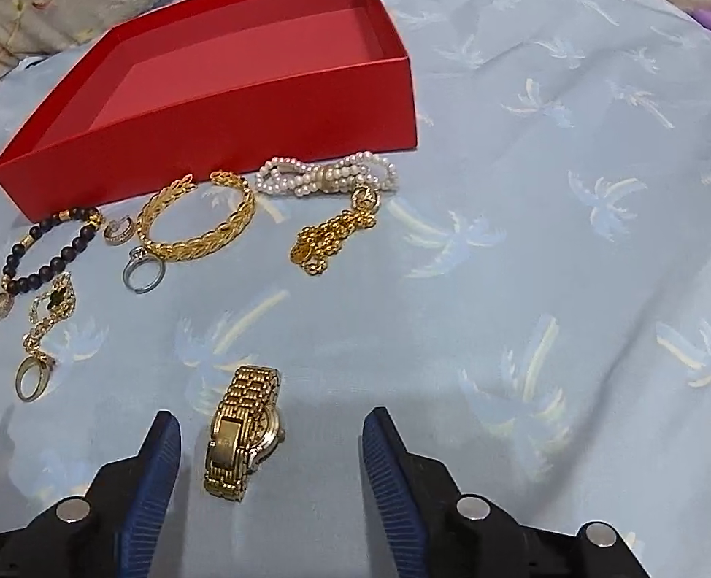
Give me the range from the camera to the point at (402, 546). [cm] approx. 8.2 centimetres
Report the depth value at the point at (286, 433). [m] approx. 0.135 metres
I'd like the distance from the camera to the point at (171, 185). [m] approx. 0.215 metres
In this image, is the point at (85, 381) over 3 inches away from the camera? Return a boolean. true
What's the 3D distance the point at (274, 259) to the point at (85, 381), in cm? approx. 9.3 centimetres
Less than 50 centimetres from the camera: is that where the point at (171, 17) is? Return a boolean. true
